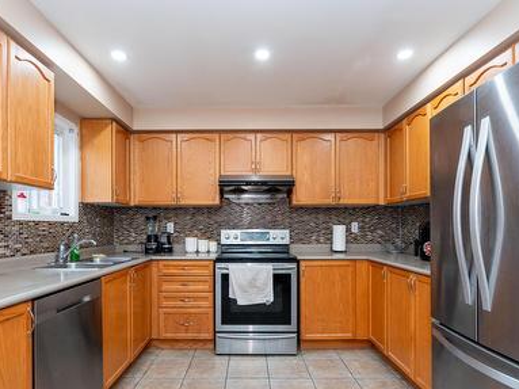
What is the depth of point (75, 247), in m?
2.715
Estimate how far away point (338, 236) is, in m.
3.637
